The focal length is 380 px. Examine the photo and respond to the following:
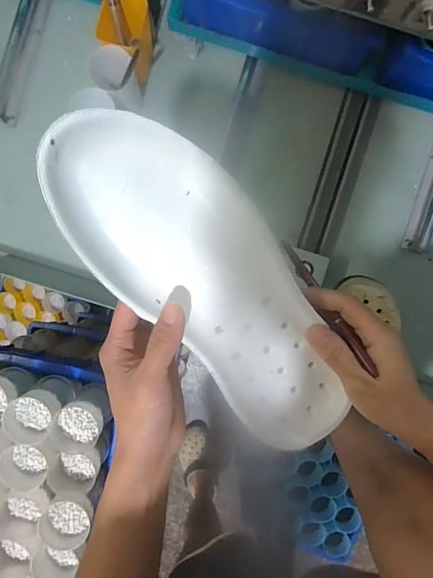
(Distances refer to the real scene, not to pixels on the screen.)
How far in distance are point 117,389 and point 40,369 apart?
0.371m

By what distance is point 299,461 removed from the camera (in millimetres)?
907

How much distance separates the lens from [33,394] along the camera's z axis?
19.62 inches

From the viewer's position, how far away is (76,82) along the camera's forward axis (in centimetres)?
66.0

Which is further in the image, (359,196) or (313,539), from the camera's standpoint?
(313,539)

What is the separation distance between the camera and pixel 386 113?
64.2 centimetres

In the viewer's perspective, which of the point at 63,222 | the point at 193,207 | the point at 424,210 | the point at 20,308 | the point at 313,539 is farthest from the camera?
the point at 20,308

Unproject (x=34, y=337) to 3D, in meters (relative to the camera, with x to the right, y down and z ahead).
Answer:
(-0.346, 0.092, 0.714)

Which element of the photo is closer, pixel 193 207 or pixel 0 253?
pixel 193 207

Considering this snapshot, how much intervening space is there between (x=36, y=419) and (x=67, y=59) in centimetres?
59.1

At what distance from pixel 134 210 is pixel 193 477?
3.675 ft

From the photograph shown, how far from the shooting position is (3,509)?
1.679ft

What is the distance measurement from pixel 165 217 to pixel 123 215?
0.029m

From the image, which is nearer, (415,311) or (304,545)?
(415,311)

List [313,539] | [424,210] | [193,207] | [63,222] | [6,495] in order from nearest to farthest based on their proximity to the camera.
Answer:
[63,222], [193,207], [6,495], [424,210], [313,539]

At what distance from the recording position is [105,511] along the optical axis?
0.936ft

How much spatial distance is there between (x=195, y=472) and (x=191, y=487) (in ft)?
0.163

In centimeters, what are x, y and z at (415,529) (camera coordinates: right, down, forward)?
(15.0, 18.1, 28.3)

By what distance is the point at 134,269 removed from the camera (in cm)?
27.1

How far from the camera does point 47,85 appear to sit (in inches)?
25.51

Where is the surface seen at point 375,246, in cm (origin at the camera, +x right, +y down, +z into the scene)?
(26.8, -7.2, 63.5)

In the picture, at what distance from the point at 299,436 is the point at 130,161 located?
0.264 metres

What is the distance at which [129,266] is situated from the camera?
269 mm
